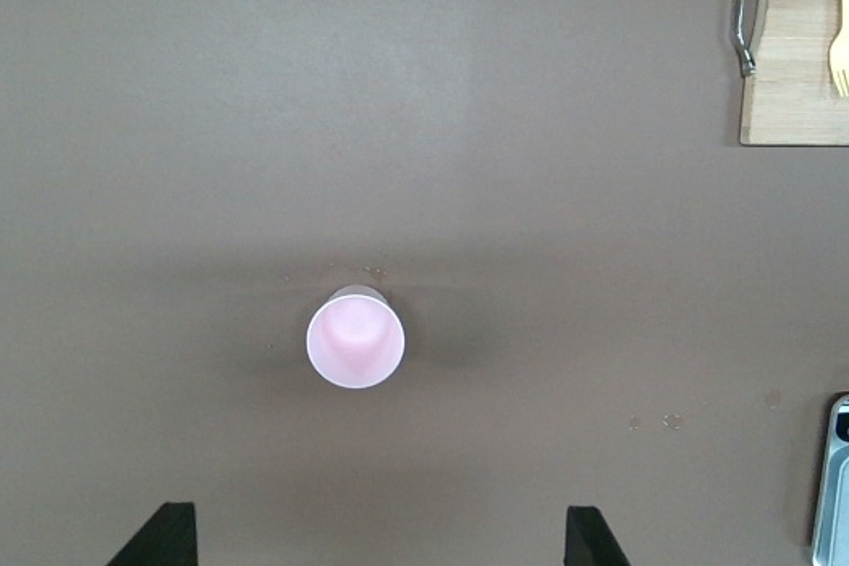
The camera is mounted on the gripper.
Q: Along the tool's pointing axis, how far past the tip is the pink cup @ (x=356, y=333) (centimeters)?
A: Roughly 36.8 cm.
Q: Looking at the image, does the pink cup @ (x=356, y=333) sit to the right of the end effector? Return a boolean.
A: False
